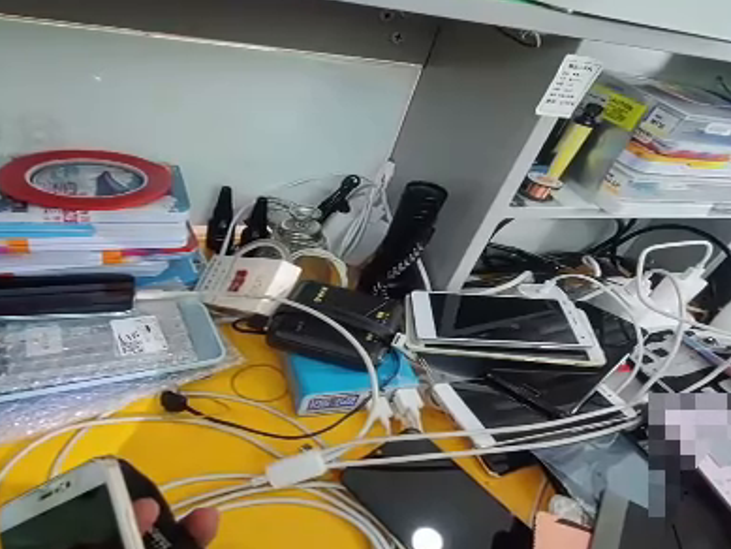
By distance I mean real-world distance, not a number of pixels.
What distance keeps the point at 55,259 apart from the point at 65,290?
0.039m

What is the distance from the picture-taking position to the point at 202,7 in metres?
0.423

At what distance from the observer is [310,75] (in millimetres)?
498

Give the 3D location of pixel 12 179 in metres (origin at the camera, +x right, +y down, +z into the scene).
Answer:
(-0.250, -0.091, 0.430)

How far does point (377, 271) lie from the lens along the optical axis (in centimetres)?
53.7

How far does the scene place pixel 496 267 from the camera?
65.5cm

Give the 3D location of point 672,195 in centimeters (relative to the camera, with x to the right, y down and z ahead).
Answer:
(25.5, -8.8, 48.8)

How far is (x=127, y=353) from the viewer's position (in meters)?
0.410

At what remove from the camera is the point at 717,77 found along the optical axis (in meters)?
0.528

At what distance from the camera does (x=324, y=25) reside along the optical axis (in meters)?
0.463

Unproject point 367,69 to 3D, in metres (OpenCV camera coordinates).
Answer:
(0.003, -0.239, 0.513)

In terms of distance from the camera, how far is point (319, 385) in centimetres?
42.8

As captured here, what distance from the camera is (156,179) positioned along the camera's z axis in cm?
47.3
